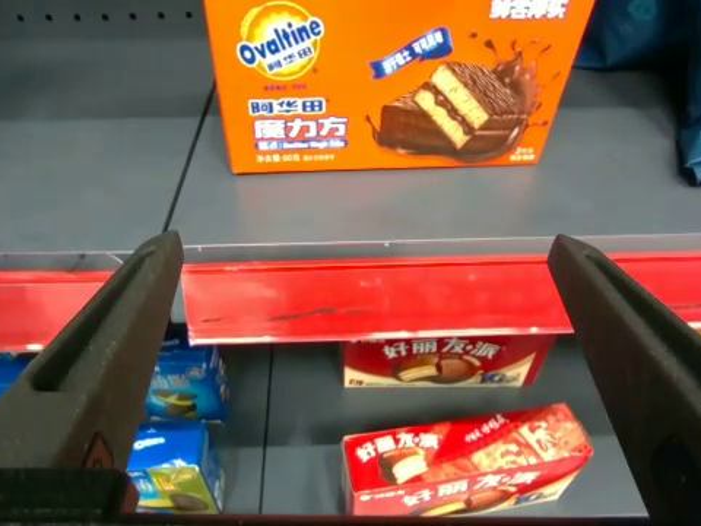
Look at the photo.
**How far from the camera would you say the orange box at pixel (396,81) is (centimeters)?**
Looks like 22.6 cm.

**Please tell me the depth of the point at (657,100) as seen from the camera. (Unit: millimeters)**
I'd estimate 322 mm.

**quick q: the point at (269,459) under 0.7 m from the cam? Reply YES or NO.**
YES.

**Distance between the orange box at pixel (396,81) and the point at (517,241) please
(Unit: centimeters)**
~9.4 cm

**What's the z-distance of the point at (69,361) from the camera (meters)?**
It's roughly 0.080 m from the lens.

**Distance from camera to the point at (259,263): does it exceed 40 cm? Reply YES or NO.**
NO.

